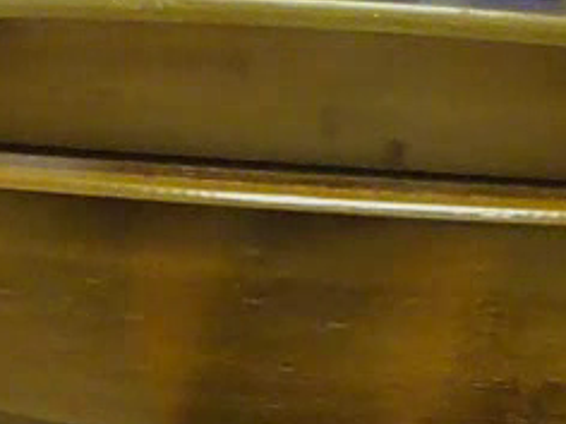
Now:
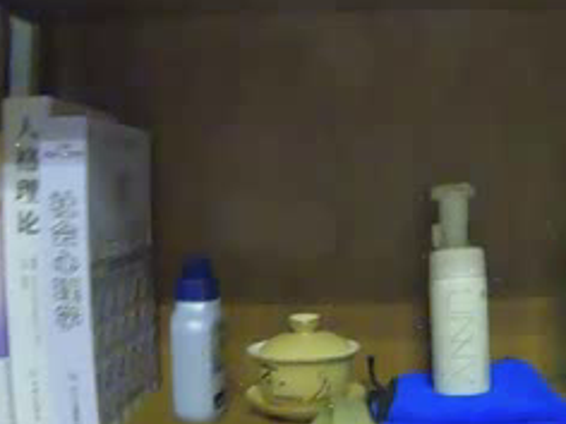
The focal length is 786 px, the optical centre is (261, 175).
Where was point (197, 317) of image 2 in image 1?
out of view
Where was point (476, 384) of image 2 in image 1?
out of view
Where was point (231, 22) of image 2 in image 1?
out of view
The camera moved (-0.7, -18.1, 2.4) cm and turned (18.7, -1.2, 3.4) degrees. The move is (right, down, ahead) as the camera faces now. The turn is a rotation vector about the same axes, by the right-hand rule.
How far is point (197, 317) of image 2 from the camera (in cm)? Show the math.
Match in image 1: out of view, so can't triangulate
Depth by eye ≈ 54.3 cm
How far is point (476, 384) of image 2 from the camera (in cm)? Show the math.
Match in image 1: out of view, so can't triangulate
Depth by eye ≈ 55.2 cm
